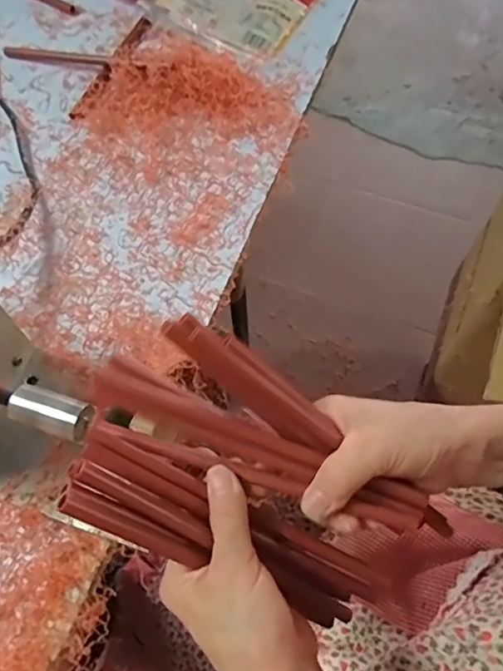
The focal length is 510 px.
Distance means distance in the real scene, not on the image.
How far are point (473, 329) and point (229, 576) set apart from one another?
48.0cm

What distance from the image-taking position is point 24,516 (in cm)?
34.7

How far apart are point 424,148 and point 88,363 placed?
58.34 inches

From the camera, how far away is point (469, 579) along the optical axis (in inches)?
14.67

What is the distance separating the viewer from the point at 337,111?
1683 mm

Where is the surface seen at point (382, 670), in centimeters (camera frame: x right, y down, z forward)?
(9.3, 23.9, 35.4)

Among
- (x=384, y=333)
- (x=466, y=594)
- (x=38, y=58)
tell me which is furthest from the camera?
(x=384, y=333)

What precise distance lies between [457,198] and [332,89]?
0.614m

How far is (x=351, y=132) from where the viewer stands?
1.630 meters

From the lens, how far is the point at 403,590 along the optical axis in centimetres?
41.9

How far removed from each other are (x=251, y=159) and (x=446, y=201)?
1078 millimetres

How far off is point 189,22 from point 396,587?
61.8 cm

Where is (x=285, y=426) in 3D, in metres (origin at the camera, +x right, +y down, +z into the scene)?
(0.019, 0.052, 0.290)

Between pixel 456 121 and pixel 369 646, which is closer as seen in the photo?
pixel 369 646

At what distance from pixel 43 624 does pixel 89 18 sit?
24.92 inches

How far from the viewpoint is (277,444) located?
293 millimetres

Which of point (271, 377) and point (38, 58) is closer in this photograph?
point (271, 377)

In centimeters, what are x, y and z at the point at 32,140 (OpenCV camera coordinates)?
(-22.0, -19.5, 52.4)

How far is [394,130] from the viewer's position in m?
1.624

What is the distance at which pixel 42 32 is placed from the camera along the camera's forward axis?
61.0 cm

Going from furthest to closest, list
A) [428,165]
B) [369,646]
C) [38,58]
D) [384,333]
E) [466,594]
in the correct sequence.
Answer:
[428,165] → [384,333] → [38,58] → [369,646] → [466,594]

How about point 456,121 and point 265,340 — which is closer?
point 265,340

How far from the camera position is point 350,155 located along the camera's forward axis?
157.2 cm
